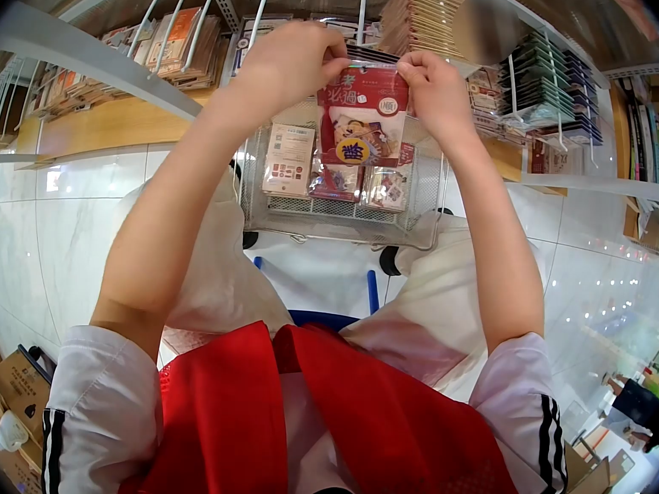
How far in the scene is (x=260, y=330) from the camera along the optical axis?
0.23 m

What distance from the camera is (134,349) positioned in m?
0.14

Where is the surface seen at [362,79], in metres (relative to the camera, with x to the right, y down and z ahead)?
(0.035, -0.176, 0.234)

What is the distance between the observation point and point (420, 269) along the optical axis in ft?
1.37

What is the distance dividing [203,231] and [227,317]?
0.11 meters

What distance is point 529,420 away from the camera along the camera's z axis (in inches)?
5.15

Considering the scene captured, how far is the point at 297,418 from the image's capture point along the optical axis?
0.595ft

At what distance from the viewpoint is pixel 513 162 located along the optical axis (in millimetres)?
590

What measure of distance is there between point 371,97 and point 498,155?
0.54 metres

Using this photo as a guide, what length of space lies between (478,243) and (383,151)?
0.16m

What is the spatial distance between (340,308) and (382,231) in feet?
0.96

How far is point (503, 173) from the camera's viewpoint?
23.76 inches

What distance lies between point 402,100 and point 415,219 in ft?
1.20

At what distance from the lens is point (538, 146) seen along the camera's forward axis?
56.2 centimetres

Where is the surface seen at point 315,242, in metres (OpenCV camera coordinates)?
(-0.039, -0.012, 0.728)

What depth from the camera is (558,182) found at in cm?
52.2

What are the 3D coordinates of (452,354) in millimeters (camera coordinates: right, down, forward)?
(161, 142, 297)

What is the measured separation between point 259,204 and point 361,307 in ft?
1.40
